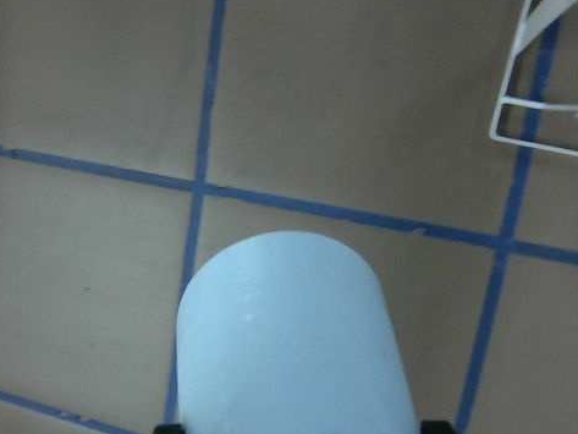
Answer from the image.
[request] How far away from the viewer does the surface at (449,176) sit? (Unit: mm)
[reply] 423
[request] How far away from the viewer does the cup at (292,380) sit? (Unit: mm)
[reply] 129
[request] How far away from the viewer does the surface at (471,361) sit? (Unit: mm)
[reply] 435
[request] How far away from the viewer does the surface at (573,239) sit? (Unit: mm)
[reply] 410
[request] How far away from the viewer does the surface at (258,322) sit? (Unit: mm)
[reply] 143
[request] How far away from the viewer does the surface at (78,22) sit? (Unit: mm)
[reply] 472
